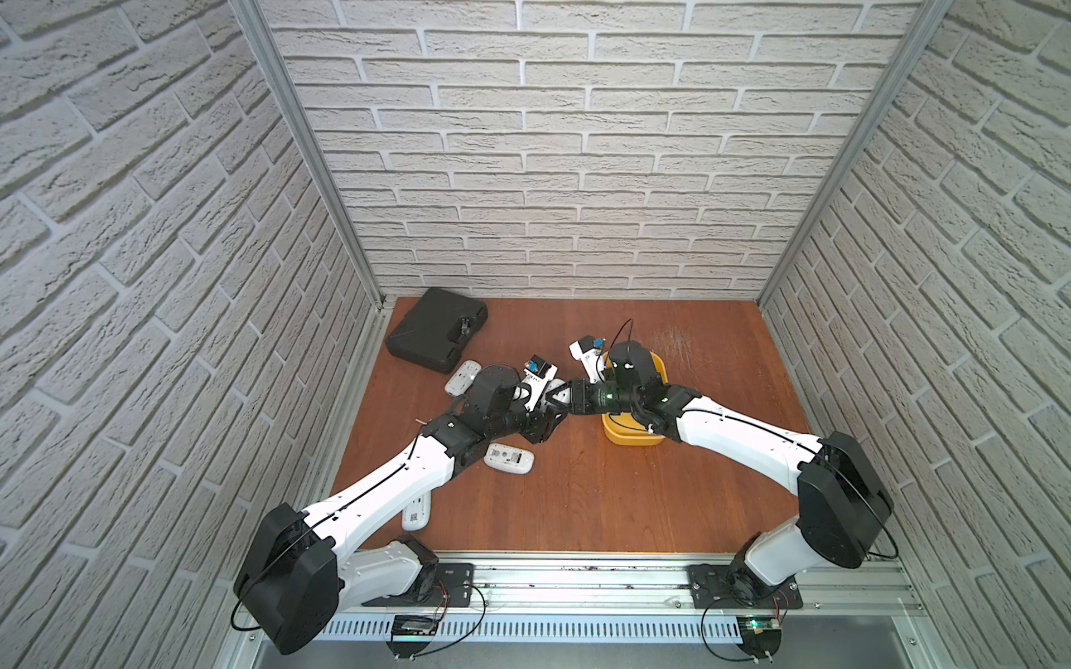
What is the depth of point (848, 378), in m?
0.910
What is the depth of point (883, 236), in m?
0.818
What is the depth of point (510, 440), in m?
0.645
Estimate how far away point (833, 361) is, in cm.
96.4
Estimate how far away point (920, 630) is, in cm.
72.5
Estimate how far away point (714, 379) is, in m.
1.058
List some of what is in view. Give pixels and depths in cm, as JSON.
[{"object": "black carrying case", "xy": [432, 334], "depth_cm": 107.0}, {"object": "aluminium base rail", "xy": [592, 597], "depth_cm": 75.2}, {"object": "white mouse", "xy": [417, 517], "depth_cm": 81.5}]
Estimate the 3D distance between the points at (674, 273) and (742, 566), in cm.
78.5
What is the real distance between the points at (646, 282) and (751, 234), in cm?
30.5
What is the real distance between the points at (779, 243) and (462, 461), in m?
1.025
